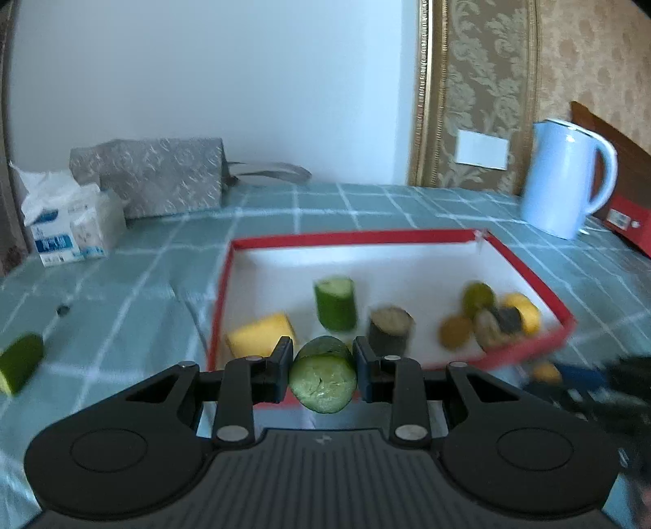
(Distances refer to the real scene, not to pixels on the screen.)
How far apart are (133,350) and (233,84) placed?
659mm

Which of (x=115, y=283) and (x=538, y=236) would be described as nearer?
(x=115, y=283)

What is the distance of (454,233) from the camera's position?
358mm

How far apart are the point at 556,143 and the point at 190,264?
2.170 ft

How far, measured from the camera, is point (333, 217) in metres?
0.465

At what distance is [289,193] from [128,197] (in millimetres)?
291

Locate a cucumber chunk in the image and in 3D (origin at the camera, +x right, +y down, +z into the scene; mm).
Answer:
[324,377], at (0, 44, 123)

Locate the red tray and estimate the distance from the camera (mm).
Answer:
(434, 268), 338 mm

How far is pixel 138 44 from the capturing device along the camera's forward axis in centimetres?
50.2

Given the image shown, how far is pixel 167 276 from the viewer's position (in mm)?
308

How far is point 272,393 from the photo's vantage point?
0.319ft

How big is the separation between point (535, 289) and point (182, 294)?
37.2 centimetres

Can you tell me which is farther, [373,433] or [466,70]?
[466,70]

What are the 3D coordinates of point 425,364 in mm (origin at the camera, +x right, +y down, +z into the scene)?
(80, 72, 221)

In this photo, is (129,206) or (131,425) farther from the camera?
(129,206)

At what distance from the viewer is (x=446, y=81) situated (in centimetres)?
58.9

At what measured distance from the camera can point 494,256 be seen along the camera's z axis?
0.342 m

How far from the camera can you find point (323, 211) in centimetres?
48.0

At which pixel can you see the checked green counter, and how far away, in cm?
(143, 285), 29.2 cm

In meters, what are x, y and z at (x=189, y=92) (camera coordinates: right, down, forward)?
(-0.330, -0.443, 0.605)

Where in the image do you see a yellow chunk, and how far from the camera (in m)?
[263, 336], 0.208 m
